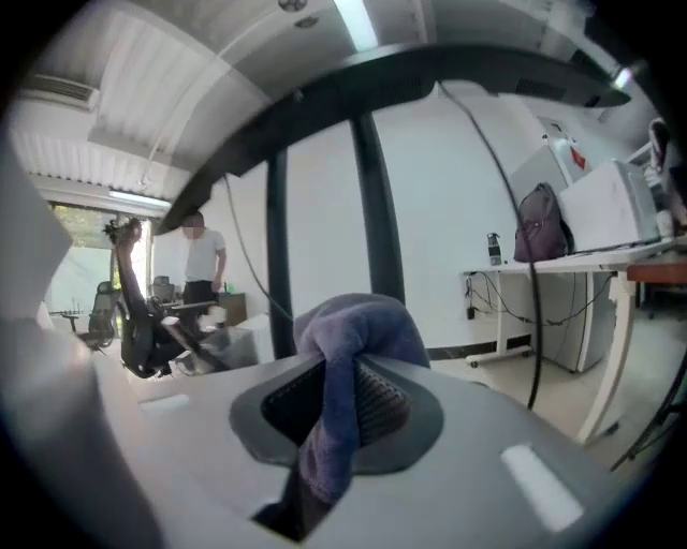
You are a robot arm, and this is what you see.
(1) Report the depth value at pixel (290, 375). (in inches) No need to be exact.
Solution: 3 in
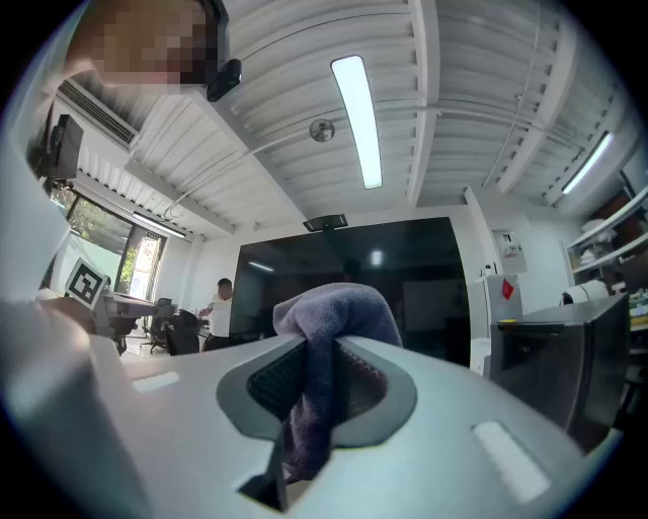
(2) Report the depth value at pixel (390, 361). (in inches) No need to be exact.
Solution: 2 in
